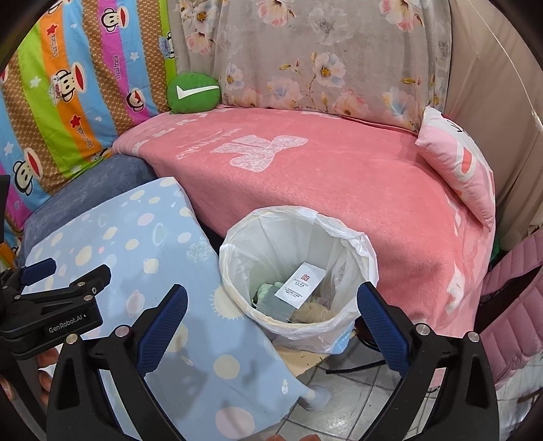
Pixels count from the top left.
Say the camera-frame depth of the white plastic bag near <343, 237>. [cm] About 35.8 centimeters.
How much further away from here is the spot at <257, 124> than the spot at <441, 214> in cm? The spot at <257, 124> is 42.5 centimeters farther back.
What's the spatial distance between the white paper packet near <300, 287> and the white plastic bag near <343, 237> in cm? Just about 15.1 centimeters.
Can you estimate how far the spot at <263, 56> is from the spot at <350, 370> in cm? About 150.0 centimeters apart.
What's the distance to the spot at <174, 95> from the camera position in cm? Approximately 103.1 centimeters.
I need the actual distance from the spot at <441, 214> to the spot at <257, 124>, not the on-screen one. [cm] Estimated: 73.7 centimeters.
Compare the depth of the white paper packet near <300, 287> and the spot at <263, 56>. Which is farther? The spot at <263, 56>.
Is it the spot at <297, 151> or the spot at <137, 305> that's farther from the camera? The spot at <297, 151> is farther.
